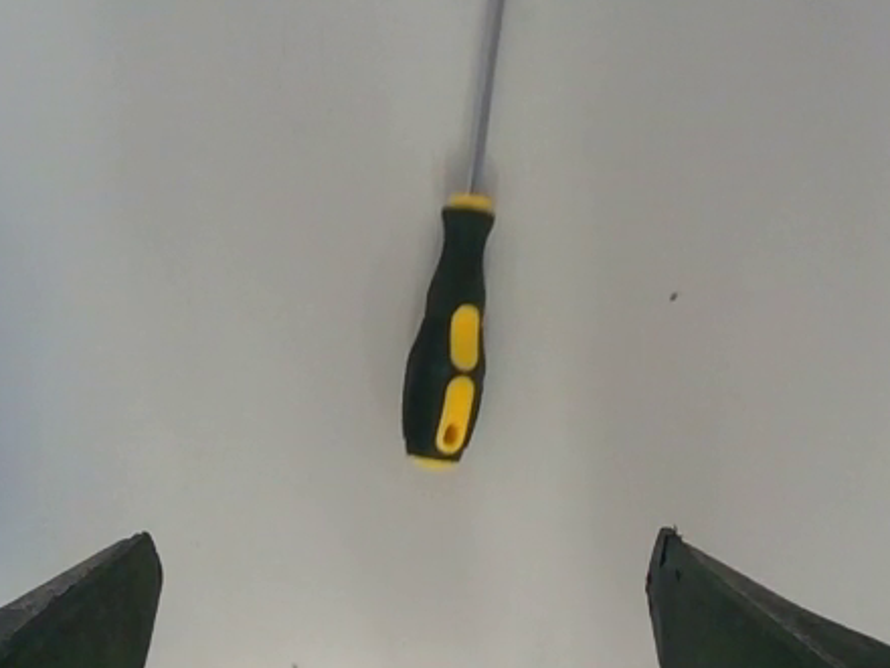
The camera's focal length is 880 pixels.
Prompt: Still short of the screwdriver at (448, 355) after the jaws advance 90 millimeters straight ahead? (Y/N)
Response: Y.

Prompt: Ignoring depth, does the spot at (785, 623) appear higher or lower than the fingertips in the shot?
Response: Lower.

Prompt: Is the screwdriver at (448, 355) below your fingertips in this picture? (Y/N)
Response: N.

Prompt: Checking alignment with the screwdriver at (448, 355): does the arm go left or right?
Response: Right.

